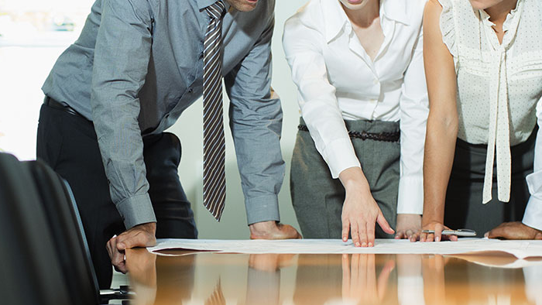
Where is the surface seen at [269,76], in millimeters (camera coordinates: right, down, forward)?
(-5, -237, 2344)

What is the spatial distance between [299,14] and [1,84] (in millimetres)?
2214

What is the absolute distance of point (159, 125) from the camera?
7.75 ft

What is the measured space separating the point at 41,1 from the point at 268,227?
246 centimetres

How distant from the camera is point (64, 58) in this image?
227 cm

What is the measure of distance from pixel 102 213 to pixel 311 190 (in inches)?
29.7

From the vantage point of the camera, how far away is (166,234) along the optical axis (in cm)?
240

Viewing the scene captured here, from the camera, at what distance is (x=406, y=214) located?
2.35 meters

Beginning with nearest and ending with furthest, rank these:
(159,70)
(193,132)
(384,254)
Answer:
(384,254) → (159,70) → (193,132)

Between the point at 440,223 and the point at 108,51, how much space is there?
3.50 feet

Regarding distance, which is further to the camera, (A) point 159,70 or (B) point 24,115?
(B) point 24,115

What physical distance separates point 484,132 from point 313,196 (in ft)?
1.96

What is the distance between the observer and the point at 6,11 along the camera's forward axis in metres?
4.02

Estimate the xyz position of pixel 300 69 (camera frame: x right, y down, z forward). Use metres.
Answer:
(0.09, -0.26, 2.36)

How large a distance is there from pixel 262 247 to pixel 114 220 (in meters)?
0.55

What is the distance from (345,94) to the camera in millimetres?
2541

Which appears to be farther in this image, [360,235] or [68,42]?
[68,42]

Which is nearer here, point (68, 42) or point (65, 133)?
point (65, 133)

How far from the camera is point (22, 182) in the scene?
1.04 metres

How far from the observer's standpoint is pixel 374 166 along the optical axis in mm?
2553

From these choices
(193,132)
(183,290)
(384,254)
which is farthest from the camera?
(193,132)

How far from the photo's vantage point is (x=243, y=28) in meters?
2.19

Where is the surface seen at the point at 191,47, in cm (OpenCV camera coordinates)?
(-23, -30, 214)
